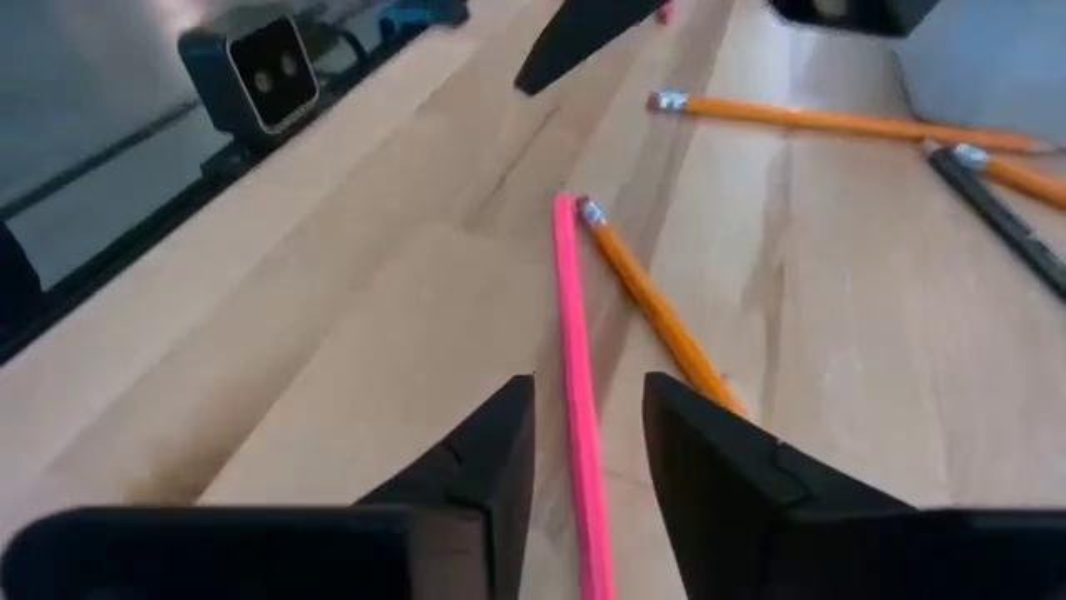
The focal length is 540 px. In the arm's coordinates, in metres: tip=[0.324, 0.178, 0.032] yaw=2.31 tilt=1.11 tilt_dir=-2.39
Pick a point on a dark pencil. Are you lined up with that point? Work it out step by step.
Dark pencil: at (1008, 225)
Spot straight below the gripper: (580, 489)
Gap right in the picture ≈ 0.174 m
Gap up in the picture ≈ 0.104 m
Picture right, in the arm's axes = (cos(yaw), sin(yaw)) = (cos(2.31), sin(2.31)) = (-0.674, 0.739)
Picture up, in the arm's axes = (-sin(yaw), cos(yaw)) = (-0.739, -0.674)
Move = gap right × picture right + gap up × picture up = 0.174 × (-0.674, 0.739) + 0.104 × (-0.739, -0.674) = (-0.194, 0.058) m
New position = tip + move = (0.324, 0.178) + (-0.194, 0.058) = (0.130, 0.236) m
Distance to move = √((-0.194)² + 0.058²) = 0.202 m
Lined up (within 0.02 m)? 0.202 ≥ 0.02, so no
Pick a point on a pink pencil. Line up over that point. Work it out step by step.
Pink pencil: at (593, 535)
Spot straight below the gripper: (580, 489)
Gap right in the picture ≈ 0.003 m
Gap up in the picture ≈ -0.012 m
Picture right, in the arm's axes = (cos(yaw), sin(yaw)) = (cos(2.31), sin(2.31)) = (-0.674, 0.739)
Picture up, in the arm's axes = (-sin(yaw), cos(yaw)) = (-0.739, -0.674)
Move = gap right × picture right + gap up × picture up = 0.003 × (-0.674, 0.739) + (-0.012) × (-0.739, -0.674) = (0.007, 0.010) m
New position = tip + move = (0.324, 0.178) + (0.007, 0.010) = (0.331, 0.188) m
Distance to move = √(0.007² + 0.010²) = 0.012 m
Lined up already (within 0.02 m)? 0.012 < 0.02, so yes
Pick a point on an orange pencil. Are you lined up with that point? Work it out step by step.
Orange pencil: at (668, 100)
Spot straight below the gripper: (580, 489)
Gap right in the picture ≈ 0.056 m
Gap up in the picture ≈ 0.204 m
Picture right, in the arm's axes = (cos(yaw), sin(yaw)) = (cos(2.31), sin(2.31)) = (-0.674, 0.739)
Picture up, in the arm's axes = (-sin(yaw), cos(yaw)) = (-0.739, -0.674)
Move = gap right × picture right + gap up × picture up = 0.056 × (-0.674, 0.739) + 0.204 × (-0.739, -0.674) = (-0.189, -0.096) m
New position = tip + move = (0.324, 0.178) + (-0.189, -0.096) = (0.135, 0.082) m
Distance to move = √((-0.189)² + (-0.096)²) = 0.212 m
Lined up (within 0.02 m)? 0.212 ≥ 0.02, so no
